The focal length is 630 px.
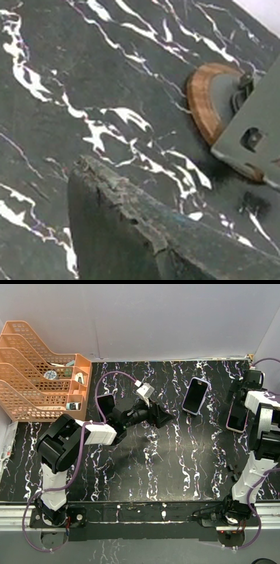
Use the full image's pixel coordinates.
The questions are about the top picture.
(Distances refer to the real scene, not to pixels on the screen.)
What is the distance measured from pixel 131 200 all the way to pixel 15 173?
22.2cm

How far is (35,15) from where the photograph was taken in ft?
1.319

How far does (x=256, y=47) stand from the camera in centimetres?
57.0

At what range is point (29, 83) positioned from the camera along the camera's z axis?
367 mm

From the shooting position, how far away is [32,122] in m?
0.353

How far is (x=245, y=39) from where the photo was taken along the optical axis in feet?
1.866

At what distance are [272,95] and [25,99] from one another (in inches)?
6.53

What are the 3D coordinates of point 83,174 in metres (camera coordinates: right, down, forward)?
(-0.012, 0.007, 0.138)

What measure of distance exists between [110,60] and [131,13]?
2.43 inches

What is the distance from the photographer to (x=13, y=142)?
0.336 meters

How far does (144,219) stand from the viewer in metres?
0.106

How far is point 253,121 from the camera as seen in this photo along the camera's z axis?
0.444 metres

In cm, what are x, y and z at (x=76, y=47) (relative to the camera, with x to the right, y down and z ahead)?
(-4.1, -6.0, 41.3)

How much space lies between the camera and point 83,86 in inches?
15.67

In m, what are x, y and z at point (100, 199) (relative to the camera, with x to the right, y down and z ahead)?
(-0.008, 0.011, 0.122)
